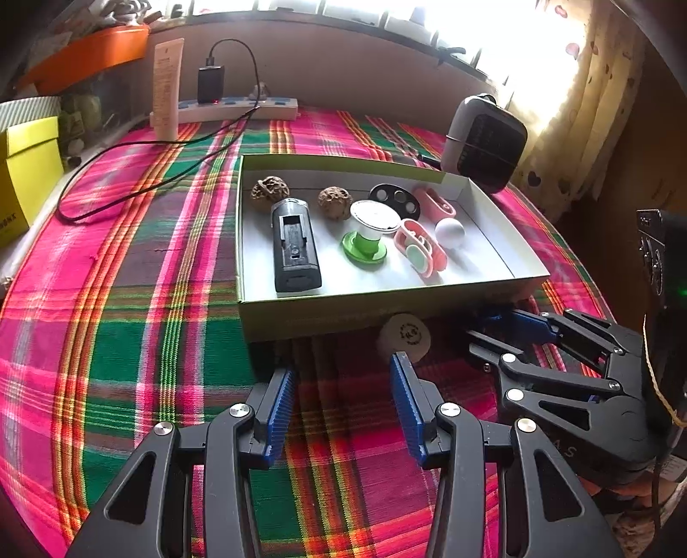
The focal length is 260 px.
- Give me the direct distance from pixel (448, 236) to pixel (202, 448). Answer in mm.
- Around 214 millimeters.
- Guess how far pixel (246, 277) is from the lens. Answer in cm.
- I'd estimate 15.2 centimeters.
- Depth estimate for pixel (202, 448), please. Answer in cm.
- Depth: 6.2 centimeters.
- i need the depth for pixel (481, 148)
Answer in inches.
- It's roughly 11.1 inches from the lens.
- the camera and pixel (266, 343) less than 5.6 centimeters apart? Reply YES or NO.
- NO.
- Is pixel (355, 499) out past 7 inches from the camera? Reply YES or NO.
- NO.
